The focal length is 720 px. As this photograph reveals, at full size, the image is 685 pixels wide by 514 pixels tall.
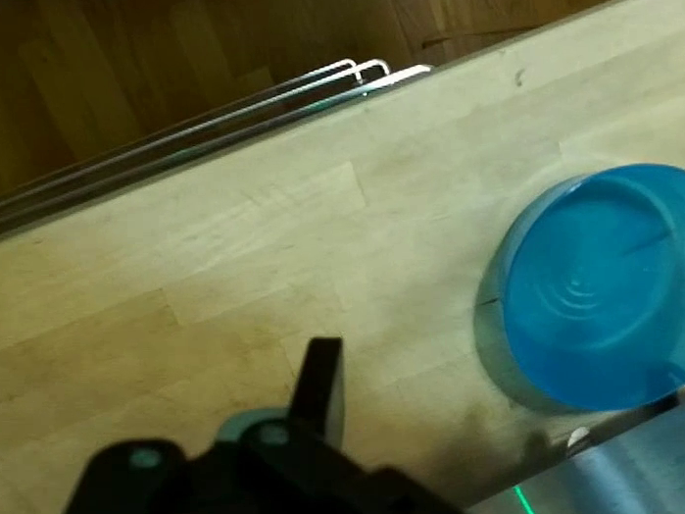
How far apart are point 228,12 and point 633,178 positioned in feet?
3.18

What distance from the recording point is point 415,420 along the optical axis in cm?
37.3

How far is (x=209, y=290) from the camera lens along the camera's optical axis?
1.139 feet

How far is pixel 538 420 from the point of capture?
0.38m

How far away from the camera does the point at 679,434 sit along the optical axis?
30.4 cm

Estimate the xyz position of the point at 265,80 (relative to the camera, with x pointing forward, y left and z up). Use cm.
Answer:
(120.8, 12.5, 28.8)

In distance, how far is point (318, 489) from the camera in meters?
0.10

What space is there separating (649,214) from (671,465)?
0.12 m

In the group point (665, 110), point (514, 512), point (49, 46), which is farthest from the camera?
point (49, 46)

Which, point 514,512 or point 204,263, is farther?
point 204,263

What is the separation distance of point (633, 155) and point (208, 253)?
20.9 centimetres

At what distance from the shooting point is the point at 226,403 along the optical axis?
36.2 centimetres

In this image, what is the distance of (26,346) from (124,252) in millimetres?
65

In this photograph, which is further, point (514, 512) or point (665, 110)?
point (665, 110)

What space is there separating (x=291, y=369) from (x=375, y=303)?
0.176ft

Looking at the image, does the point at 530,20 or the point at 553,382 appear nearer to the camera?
the point at 553,382

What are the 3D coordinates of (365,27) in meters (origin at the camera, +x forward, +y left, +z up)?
(1.196, -0.039, 0.374)

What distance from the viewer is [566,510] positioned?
0.30 meters

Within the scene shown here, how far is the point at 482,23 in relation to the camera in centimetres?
121.1

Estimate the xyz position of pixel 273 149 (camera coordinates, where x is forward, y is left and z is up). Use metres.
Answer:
(0.332, 0.031, 0.048)

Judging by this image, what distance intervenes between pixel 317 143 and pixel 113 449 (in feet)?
0.77

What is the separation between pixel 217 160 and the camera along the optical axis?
0.33 meters

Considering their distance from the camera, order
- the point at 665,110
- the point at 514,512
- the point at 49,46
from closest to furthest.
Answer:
1. the point at 514,512
2. the point at 665,110
3. the point at 49,46
